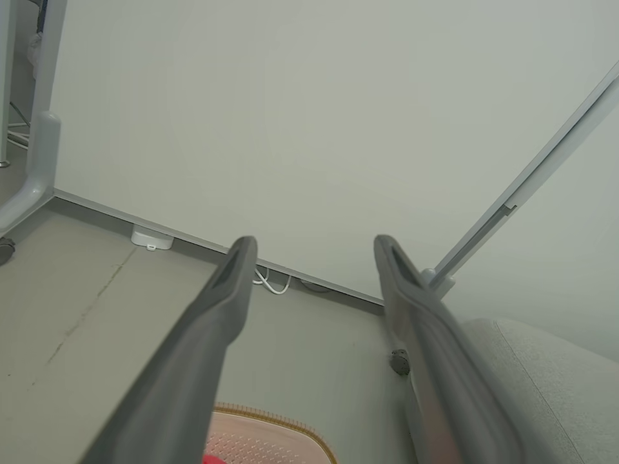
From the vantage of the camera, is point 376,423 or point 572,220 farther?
point 572,220

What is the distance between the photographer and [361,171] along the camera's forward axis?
27.54 inches

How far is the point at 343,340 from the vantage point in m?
0.848

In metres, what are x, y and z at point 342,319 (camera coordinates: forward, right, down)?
(0.910, 0.097, 0.253)

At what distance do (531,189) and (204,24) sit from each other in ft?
2.650

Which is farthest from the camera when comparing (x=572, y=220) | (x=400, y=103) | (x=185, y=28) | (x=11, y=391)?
(x=572, y=220)

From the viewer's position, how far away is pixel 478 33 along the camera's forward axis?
0.552 metres

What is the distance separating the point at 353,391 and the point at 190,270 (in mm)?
487

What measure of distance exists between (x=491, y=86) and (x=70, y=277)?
0.928 m

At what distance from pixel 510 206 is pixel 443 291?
314 millimetres

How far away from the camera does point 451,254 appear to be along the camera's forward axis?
0.858 metres

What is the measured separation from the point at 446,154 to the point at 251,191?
0.449 m

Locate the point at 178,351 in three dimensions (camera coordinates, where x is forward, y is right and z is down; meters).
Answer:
(0.067, -0.027, 0.025)

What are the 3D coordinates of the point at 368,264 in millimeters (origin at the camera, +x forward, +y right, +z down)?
(856, 163, 89)

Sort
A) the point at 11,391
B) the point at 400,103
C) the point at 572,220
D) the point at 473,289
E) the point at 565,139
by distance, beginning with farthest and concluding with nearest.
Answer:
the point at 473,289 → the point at 572,220 → the point at 565,139 → the point at 400,103 → the point at 11,391

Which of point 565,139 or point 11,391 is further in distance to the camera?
point 565,139

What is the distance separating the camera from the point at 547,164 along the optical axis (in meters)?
0.711

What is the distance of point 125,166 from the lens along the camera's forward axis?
66.7 centimetres

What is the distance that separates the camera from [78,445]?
0.444 m

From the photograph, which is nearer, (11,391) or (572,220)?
(11,391)

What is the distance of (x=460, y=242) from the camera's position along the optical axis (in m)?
0.832

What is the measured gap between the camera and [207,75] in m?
0.576

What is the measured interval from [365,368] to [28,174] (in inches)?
34.47
